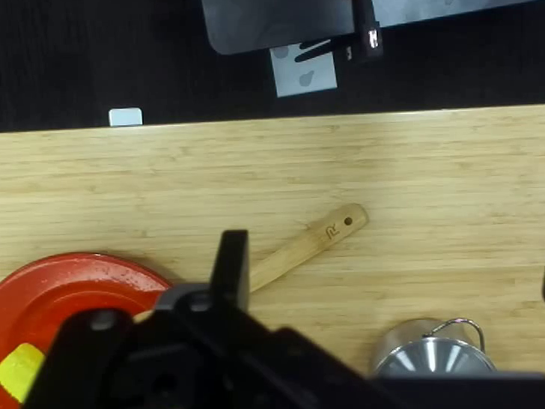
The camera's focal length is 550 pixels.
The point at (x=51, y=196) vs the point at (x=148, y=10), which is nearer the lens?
point at (x=51, y=196)
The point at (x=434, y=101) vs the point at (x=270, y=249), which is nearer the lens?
point at (x=270, y=249)
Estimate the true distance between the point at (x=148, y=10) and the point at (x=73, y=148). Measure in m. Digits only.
0.910
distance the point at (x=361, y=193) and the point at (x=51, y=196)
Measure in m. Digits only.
0.300
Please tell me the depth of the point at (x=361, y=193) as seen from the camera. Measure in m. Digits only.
0.517
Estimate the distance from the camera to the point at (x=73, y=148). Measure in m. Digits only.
0.533
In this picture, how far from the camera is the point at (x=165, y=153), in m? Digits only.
0.526
